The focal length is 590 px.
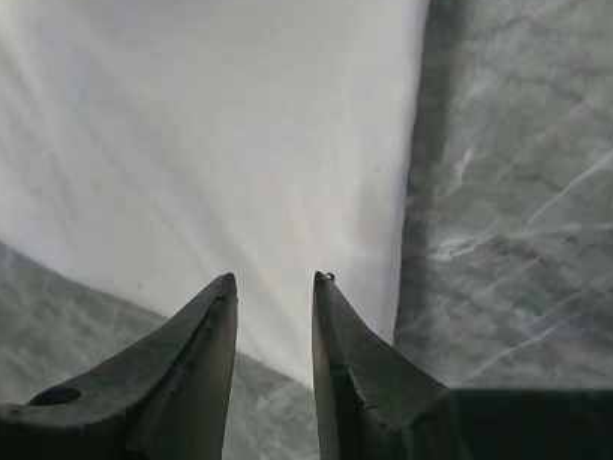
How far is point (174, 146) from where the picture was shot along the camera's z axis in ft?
0.734

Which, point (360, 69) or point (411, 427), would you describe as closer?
point (411, 427)

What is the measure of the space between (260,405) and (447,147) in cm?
13.9

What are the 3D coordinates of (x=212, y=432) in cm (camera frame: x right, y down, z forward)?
(-1.8, 3.9, 11.3)

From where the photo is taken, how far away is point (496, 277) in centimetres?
17.9

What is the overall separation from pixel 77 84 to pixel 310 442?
179mm

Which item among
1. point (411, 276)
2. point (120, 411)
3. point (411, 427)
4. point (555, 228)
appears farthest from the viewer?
point (411, 276)

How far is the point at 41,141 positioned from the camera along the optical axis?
27.4 centimetres

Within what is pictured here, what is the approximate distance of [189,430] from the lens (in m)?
0.091

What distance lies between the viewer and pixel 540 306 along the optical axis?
174 millimetres

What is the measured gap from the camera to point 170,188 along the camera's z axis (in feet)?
0.758

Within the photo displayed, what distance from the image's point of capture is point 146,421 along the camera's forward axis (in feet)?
0.220

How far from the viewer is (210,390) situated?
11.1cm

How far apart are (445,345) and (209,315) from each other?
10.6 centimetres

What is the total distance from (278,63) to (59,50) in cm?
11.6

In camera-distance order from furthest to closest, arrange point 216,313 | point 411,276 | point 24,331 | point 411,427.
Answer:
point 24,331, point 411,276, point 216,313, point 411,427

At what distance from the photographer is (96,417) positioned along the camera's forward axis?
61 mm

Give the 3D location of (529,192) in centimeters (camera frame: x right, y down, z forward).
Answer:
(6.3, -1.1, 16.7)

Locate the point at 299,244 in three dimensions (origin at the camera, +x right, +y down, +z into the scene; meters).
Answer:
(-0.003, 0.005, 0.203)

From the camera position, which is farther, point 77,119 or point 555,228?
point 77,119

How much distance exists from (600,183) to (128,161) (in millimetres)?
174

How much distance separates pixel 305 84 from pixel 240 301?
3.35 inches

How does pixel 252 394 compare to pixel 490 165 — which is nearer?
pixel 490 165
